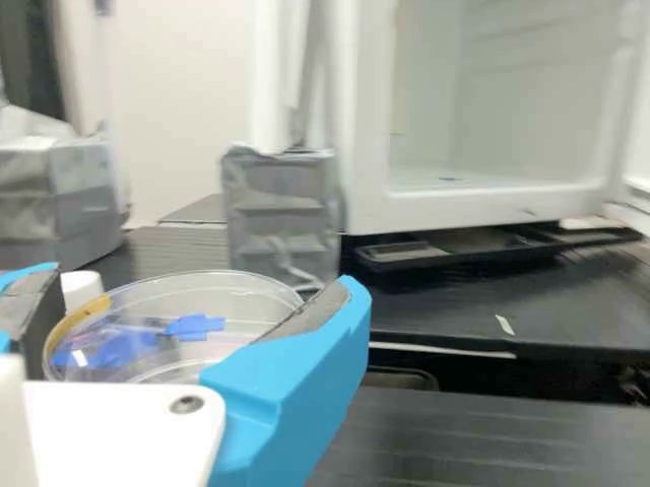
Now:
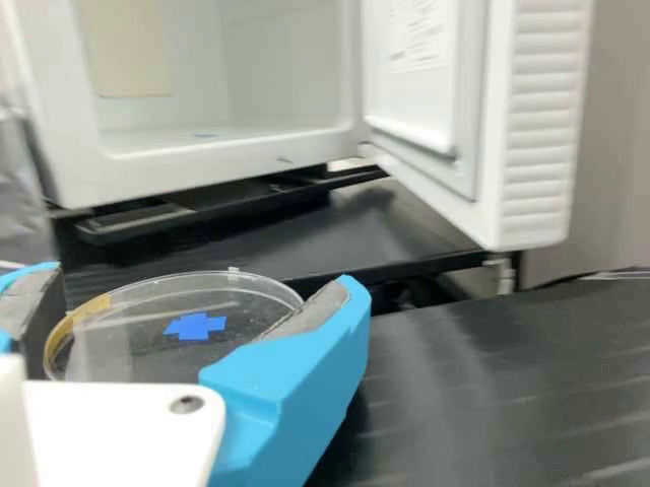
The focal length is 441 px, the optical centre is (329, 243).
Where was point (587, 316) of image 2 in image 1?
out of view
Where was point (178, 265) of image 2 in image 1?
[440, 302]
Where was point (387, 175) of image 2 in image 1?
[641, 240]
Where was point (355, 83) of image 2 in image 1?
[618, 142]
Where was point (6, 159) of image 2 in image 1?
[323, 190]
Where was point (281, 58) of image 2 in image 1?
[525, 108]
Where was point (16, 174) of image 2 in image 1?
[327, 203]
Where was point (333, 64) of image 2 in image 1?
[593, 120]
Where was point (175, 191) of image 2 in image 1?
[427, 229]
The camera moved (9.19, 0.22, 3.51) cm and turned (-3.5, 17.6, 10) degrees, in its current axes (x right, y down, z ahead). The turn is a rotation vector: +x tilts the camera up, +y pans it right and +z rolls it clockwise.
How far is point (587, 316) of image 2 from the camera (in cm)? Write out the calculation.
Match in image 1: out of view, so can't triangulate
Estimated depth ~ 20.9 cm
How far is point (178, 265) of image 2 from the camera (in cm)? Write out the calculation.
Match in image 1: (440, 302)
Lens distortion: small
Without the rotation = (440, 302) rotated by (3.5, -17.6, -10) degrees = (309, 266)
Disparity in x = 309 - 178 = 131 px
Pixels from centre = 309 - 329 = -20 px
Depth = (focal length * move right - pixels from centre * move ahead) / disparity = (441 * 9.19 - (-20) * 3.51) / 131 = (4052.79 - (-70.2)) / 131 = 4122.99 / 131 = 31.5 cm
